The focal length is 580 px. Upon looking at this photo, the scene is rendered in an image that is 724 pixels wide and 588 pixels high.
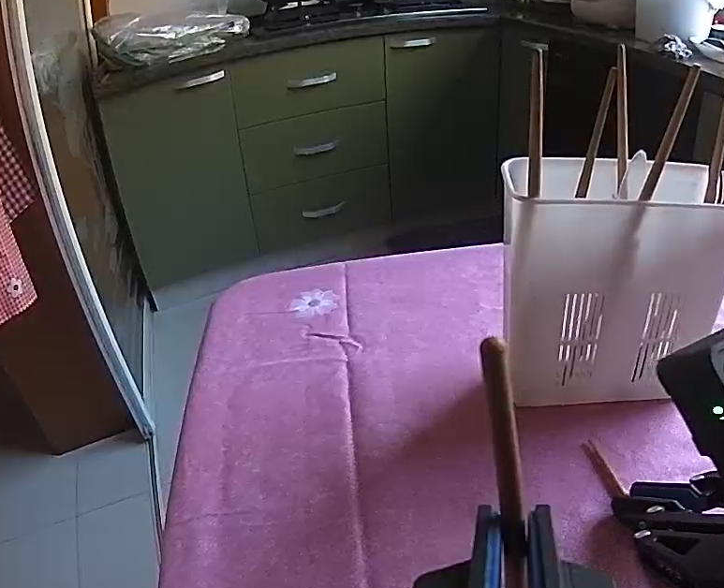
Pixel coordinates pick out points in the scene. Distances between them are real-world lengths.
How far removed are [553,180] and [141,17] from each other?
165.8cm

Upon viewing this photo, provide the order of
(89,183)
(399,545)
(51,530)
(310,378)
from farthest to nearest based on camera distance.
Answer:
(89,183), (51,530), (310,378), (399,545)

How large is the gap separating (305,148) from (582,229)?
63.08 inches

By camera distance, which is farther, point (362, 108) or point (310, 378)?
point (362, 108)

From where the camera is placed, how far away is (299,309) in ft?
1.68

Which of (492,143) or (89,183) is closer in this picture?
(89,183)

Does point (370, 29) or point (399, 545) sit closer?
point (399, 545)

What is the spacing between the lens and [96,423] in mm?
1396

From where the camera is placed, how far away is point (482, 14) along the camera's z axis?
171.4cm

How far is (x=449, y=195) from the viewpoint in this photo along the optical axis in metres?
2.05

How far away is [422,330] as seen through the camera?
0.47 m

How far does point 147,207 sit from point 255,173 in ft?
1.18

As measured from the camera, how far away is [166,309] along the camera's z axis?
75.33 inches

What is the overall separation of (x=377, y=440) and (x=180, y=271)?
166.4 cm

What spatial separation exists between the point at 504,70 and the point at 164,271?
4.247 feet

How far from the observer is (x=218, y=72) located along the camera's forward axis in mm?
1589

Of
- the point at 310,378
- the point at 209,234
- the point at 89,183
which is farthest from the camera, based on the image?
the point at 209,234

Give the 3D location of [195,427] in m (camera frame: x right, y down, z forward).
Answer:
(-0.126, 0.092, 0.407)

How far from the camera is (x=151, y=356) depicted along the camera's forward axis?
1717mm

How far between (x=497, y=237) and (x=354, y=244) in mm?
501

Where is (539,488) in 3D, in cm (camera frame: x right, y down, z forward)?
(10.5, 11.7, 32.0)

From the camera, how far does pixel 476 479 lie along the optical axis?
33.3 cm

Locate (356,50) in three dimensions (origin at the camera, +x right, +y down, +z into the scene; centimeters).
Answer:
(-5.2, -74.9, 167.3)
